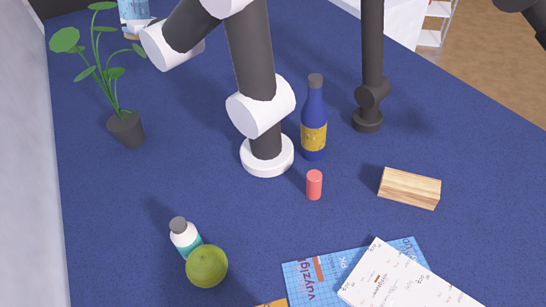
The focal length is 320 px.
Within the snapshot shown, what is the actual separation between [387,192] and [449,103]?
39.5 cm

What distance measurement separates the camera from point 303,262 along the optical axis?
62.7 centimetres

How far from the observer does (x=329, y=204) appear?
2.335 ft

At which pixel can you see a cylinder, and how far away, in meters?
[314, 184], 0.677 meters

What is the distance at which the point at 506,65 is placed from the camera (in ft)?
6.45

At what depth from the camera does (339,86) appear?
98.6cm

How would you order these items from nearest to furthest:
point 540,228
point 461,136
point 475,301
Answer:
point 475,301 → point 540,228 → point 461,136

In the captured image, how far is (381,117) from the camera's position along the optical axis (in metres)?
0.83

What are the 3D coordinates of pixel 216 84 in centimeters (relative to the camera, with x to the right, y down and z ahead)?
(-18.4, -22.6, 104.0)

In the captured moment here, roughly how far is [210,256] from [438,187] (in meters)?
0.48

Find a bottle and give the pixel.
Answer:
[184, 236]

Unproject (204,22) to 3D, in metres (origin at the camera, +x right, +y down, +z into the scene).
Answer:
(-0.126, -0.240, 0.584)

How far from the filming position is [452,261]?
2.002 ft

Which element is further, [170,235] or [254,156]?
[254,156]

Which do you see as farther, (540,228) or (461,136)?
(461,136)

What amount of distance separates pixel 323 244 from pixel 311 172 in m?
0.15

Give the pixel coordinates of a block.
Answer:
(409, 188)

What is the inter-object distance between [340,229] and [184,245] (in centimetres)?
31.8

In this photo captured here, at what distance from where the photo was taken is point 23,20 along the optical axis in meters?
1.29

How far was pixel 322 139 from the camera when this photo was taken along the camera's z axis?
0.75m
